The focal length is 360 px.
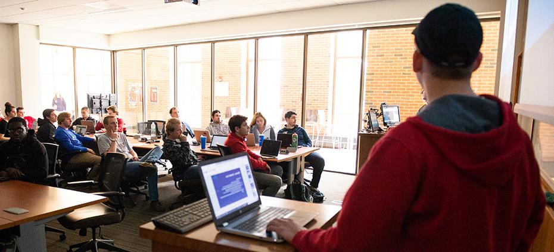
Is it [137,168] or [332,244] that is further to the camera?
[137,168]

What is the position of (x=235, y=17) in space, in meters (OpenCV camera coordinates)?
(-0.89, -2.30, 7.66)

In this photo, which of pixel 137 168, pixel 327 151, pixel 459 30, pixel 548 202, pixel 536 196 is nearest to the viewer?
pixel 459 30

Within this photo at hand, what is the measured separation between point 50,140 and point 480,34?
6397mm

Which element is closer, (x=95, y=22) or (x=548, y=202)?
(x=548, y=202)

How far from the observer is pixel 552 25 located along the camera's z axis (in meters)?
2.06

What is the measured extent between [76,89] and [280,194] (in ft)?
24.7

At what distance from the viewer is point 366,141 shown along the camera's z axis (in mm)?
5992

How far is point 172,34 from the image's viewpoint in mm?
8812

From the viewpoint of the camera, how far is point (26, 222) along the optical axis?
2172 millimetres

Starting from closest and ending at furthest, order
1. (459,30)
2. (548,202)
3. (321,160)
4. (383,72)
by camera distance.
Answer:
(459,30), (548,202), (321,160), (383,72)

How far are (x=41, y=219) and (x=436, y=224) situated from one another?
2496 mm

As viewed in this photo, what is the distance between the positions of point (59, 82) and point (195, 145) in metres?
6.17

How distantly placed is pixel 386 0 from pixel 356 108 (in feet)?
6.68

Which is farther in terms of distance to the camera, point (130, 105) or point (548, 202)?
point (130, 105)

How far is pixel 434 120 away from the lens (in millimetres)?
803

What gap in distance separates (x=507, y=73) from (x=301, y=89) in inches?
159

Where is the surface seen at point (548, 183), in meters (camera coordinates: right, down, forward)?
(1.82, 0.38, 2.43)

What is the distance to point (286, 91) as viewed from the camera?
26.0 ft

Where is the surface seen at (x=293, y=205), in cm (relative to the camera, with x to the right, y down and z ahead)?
(9, 41, 189)

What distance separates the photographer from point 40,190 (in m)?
2.82

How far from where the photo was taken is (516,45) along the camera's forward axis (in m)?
3.69

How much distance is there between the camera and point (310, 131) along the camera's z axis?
309 inches
